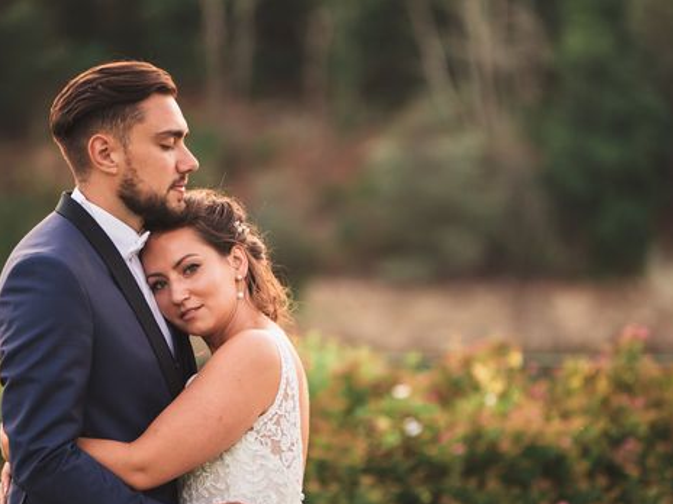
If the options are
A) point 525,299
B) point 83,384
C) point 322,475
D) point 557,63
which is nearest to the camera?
point 83,384

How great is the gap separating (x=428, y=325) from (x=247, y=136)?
48.0 ft

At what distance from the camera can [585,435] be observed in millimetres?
5801

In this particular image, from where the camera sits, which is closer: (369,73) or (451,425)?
(451,425)

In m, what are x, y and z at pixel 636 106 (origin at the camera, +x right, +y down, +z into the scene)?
(9.41, -4.58, 36.88)

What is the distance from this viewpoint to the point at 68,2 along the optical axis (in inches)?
1866

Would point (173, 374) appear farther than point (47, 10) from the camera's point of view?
No

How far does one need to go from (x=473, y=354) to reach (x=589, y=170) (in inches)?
1209

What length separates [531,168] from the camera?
121 feet

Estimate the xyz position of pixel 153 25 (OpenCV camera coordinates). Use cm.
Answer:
(-731, -904, 4701)

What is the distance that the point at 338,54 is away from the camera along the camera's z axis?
44888 mm

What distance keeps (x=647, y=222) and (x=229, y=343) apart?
34362 mm

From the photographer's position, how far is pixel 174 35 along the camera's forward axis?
154 feet

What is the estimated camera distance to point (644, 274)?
34458 mm

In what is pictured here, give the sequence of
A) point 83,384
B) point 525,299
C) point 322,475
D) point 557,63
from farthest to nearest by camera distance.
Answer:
1. point 557,63
2. point 525,299
3. point 322,475
4. point 83,384

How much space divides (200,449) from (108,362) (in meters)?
0.34

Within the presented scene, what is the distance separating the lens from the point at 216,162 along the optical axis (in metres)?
40.0

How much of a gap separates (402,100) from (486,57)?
6.84m

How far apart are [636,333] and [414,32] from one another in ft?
130

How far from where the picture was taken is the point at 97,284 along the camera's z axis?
3.08m

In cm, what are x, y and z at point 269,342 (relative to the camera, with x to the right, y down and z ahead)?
(-19, 26, 330)

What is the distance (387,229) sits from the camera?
3529cm

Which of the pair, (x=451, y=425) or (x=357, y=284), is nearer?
(x=451, y=425)
